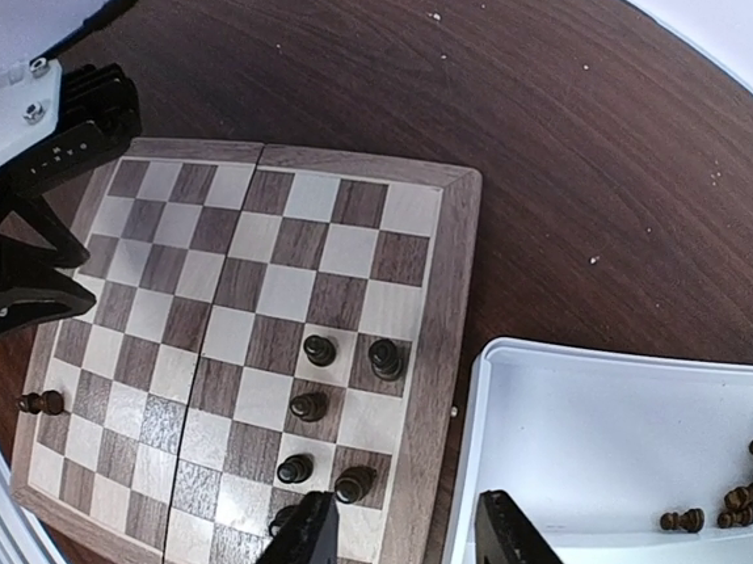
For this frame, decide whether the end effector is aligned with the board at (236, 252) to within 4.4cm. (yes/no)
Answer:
No.
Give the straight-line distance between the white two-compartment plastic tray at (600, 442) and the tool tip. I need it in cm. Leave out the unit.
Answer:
18.9
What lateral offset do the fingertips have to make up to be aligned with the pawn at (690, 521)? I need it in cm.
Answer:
right 17.5
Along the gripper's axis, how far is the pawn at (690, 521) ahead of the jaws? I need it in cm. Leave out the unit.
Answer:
6.4
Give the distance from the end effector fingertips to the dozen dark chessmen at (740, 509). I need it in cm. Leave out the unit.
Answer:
26.4
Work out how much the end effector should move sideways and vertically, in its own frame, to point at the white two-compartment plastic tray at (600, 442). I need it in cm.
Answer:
right 11.5 / down 9.9
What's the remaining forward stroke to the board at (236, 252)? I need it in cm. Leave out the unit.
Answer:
17.6
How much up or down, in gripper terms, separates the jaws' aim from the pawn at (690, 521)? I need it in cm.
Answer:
down 13.4
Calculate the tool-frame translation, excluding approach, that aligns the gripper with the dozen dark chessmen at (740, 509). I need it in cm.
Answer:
right 21.8 / down 13.5
